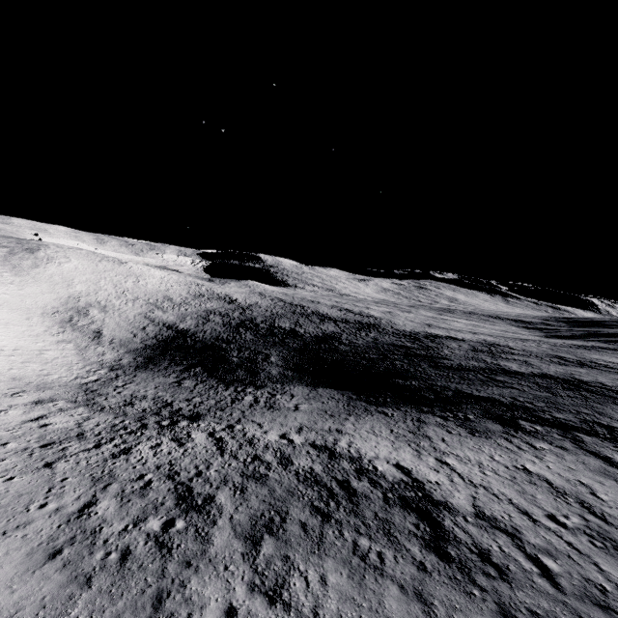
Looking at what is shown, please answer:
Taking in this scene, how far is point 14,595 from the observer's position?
25.9 ft

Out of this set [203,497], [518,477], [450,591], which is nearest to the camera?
[450,591]

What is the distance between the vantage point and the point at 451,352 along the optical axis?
51750 millimetres

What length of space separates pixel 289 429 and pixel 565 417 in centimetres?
2233

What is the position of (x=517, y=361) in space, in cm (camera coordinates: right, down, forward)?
(3091, 782, 4591)

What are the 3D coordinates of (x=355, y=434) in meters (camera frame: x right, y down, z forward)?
(3.37, 8.99, 22.22)

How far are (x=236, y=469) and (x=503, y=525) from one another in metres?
12.1

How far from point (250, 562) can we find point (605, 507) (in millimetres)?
15212

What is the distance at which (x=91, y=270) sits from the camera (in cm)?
7956

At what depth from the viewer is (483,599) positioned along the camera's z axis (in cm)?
862

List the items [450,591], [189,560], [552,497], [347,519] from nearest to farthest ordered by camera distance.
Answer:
[450,591], [189,560], [347,519], [552,497]

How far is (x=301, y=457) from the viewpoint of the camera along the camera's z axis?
59.2 feet

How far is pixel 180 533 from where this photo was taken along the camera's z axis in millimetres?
10766

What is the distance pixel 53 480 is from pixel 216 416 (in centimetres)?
1332

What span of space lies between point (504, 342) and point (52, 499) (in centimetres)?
7415

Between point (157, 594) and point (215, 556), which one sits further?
point (215, 556)

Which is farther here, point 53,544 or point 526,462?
point 526,462

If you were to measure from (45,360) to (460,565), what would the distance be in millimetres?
51748

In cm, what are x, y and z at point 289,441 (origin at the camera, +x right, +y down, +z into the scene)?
(-132, 886, 2061)

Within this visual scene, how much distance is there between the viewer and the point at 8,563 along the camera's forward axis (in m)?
8.88

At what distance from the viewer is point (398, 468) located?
16719 mm

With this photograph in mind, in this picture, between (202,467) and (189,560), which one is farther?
(202,467)

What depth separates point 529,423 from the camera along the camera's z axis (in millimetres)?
23875
